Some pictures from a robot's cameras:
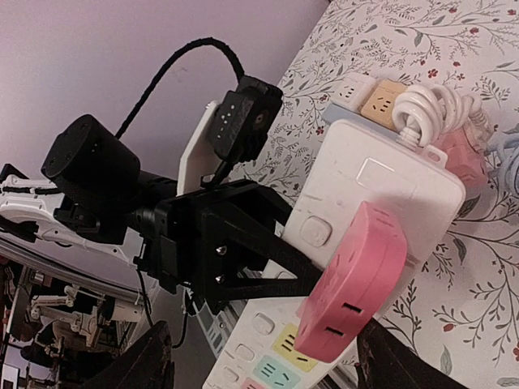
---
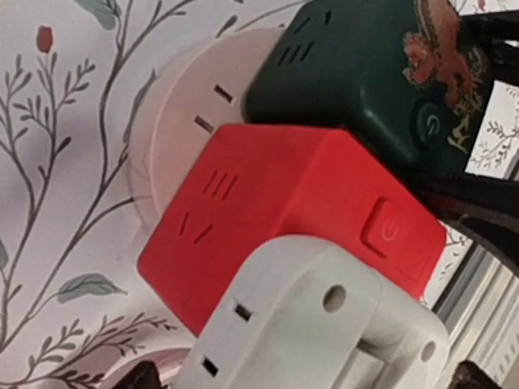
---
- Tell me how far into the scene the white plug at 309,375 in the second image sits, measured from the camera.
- 8.4 cm
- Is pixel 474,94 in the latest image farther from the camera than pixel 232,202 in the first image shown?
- nope
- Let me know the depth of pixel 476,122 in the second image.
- 13.0 cm
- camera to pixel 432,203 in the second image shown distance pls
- 11.9 cm
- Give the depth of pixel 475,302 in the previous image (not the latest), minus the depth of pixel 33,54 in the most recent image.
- 4.4 cm
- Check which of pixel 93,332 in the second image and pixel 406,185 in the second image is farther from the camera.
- pixel 93,332 in the second image
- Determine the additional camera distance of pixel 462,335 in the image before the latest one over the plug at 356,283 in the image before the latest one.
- 9.3 cm
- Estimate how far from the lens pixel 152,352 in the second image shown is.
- 17.8 cm
